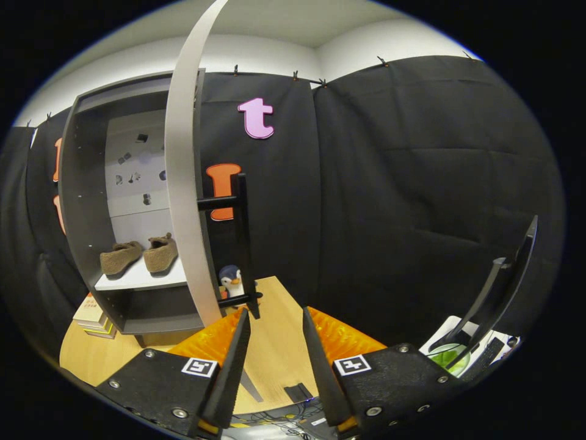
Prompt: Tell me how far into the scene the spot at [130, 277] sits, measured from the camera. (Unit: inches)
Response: Maybe 15 in.

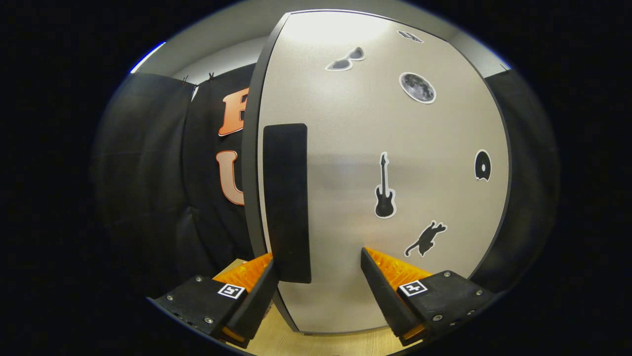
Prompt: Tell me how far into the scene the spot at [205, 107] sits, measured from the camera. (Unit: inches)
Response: Maybe 23 in.

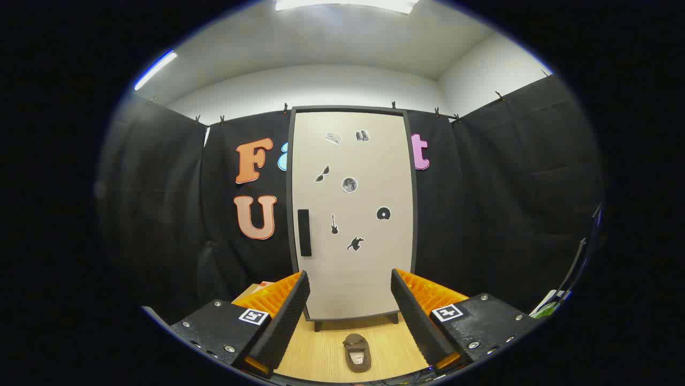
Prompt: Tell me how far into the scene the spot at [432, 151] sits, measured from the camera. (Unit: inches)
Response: Maybe 43 in.

